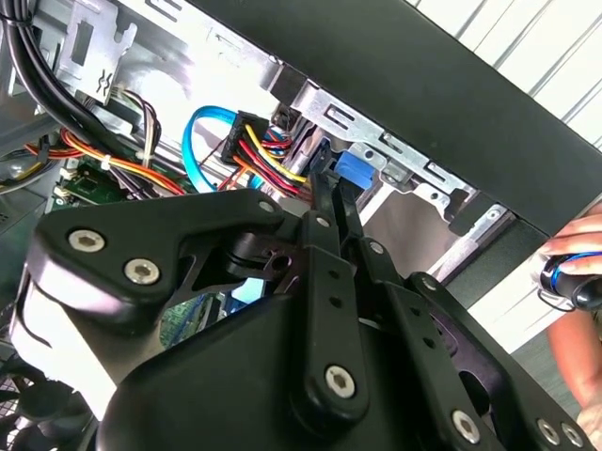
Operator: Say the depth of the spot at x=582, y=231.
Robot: ~33 cm
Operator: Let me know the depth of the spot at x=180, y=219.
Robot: ~9 cm
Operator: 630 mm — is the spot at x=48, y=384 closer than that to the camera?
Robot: yes
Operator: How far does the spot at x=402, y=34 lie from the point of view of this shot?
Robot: ~12 cm
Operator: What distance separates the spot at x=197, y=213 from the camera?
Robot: ~9 cm
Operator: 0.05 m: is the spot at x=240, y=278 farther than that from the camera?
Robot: yes
